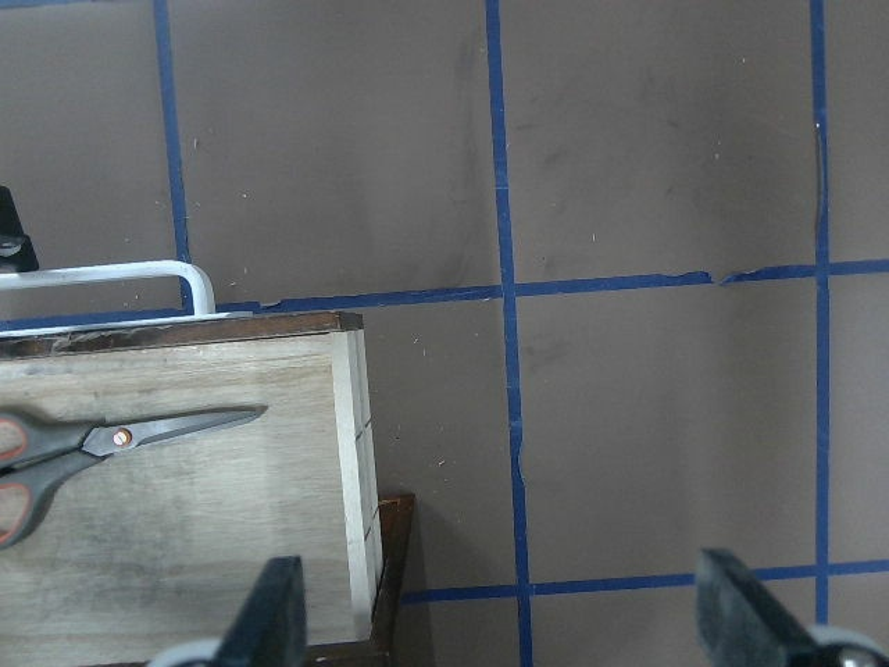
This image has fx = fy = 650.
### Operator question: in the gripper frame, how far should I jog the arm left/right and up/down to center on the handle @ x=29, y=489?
Left by 25.3 cm, then down by 5.2 cm.

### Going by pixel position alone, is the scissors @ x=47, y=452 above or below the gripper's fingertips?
Above.

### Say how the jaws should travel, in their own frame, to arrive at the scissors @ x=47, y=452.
Left by 24.2 cm, then down by 3.0 cm, then forward by 20.3 cm.

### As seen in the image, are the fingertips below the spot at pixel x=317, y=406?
Yes.

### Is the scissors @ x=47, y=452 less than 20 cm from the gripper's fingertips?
No.

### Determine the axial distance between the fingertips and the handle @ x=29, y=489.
20.1 cm.

